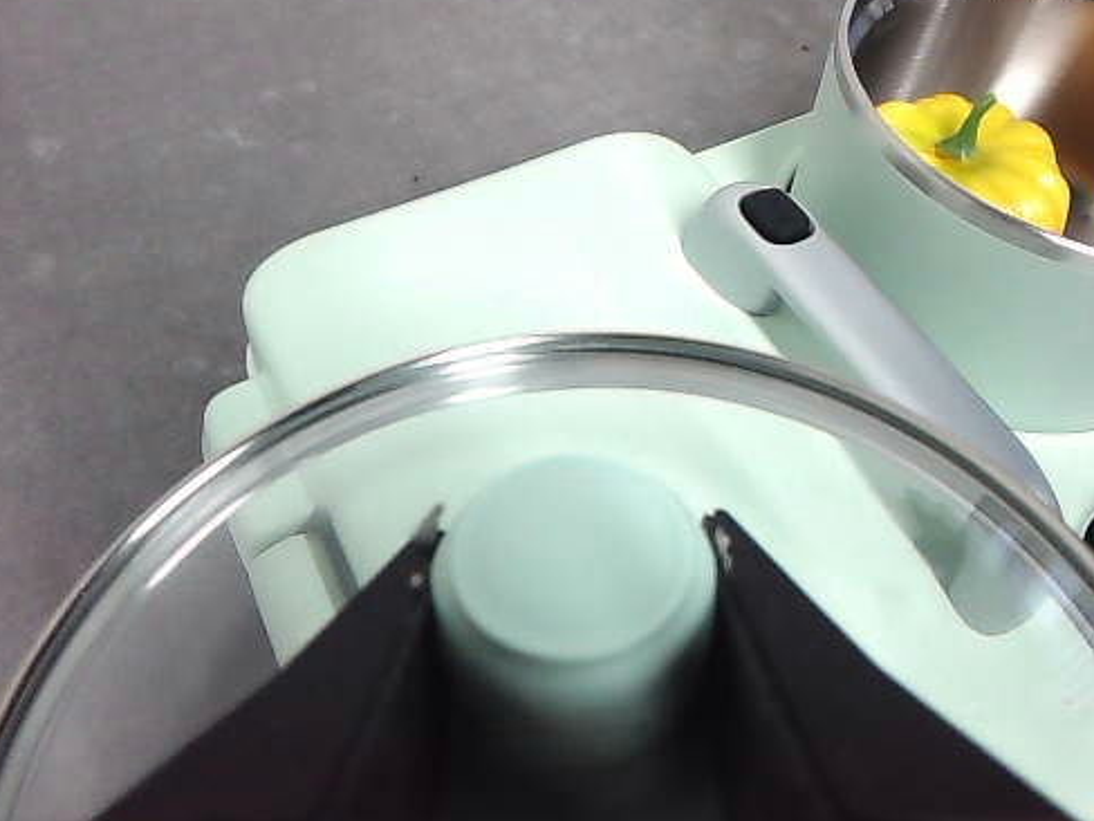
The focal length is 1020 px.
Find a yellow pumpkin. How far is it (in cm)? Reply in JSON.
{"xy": [978, 160], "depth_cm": 33.9}
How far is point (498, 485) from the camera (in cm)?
11.4
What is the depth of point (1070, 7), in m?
0.374
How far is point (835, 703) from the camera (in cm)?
7.9
